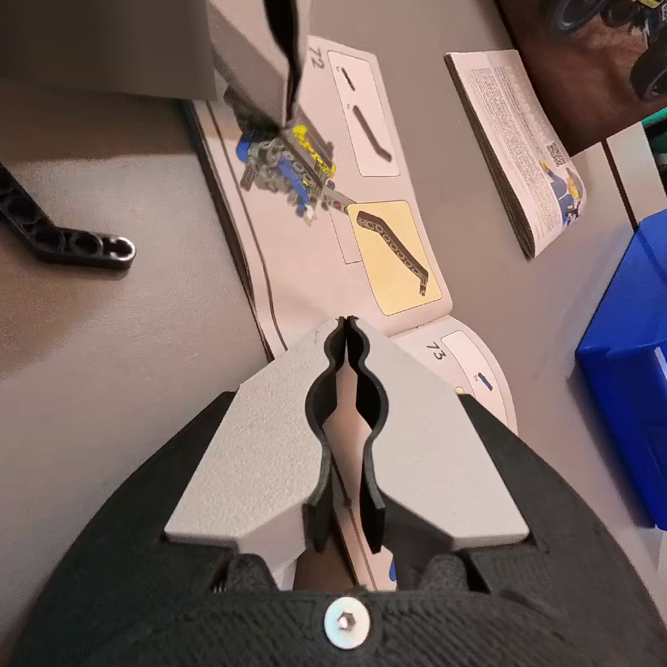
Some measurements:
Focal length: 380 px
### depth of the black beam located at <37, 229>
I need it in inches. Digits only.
4.0

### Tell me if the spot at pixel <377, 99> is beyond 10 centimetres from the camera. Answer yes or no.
Yes.

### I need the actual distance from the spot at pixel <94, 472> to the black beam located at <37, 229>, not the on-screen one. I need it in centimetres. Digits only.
6.4

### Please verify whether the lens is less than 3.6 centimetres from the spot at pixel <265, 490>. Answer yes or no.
No.

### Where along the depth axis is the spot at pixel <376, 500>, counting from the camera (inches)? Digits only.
2.7

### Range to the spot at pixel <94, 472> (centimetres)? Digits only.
10.2

